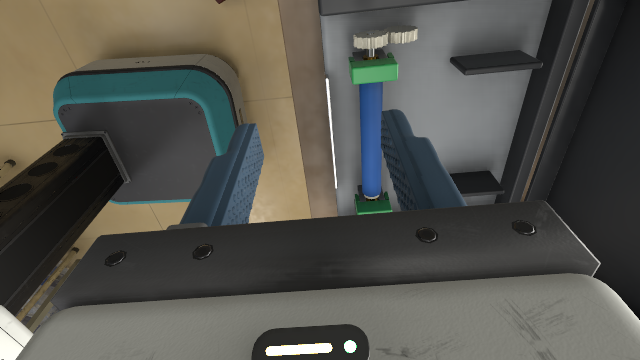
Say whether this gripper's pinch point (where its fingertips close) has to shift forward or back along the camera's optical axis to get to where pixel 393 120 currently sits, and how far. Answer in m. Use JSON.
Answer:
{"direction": "back", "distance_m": 0.019}

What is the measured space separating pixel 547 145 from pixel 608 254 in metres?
0.10

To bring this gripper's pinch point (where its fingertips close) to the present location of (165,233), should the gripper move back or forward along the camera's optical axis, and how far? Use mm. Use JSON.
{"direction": "back", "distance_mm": 82}

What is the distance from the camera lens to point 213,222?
0.333 feet

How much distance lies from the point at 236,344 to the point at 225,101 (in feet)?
3.08

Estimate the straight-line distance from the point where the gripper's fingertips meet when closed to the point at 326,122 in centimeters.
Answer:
18.3

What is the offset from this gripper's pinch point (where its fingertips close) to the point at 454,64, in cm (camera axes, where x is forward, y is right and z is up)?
(8.6, 10.3, 6.6)

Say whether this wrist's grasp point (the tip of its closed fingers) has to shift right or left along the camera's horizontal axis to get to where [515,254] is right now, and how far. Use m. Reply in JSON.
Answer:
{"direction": "right", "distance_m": 0.039}

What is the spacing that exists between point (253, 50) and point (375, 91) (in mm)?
910

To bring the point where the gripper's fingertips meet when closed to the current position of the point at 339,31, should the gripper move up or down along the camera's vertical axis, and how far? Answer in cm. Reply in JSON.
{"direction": "up", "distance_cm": 9.0}

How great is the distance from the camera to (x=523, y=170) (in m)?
0.29

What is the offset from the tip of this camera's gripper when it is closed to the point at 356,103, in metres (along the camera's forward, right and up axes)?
(0.118, 0.031, 0.043)

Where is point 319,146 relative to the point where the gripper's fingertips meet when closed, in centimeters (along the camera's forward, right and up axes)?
(19.6, -0.1, 1.4)

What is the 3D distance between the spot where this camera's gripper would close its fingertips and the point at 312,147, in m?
0.20

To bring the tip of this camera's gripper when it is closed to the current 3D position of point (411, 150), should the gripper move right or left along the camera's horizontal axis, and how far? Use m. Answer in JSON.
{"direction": "right", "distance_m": 0.034}

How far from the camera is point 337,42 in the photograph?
0.822 ft

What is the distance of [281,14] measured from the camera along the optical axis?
0.28 metres

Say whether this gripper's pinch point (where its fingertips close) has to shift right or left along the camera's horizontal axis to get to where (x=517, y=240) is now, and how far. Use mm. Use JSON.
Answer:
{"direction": "right", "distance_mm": 41}

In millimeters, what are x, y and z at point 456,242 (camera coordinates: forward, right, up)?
(68, 29, -13)

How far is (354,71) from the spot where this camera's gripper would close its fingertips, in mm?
81
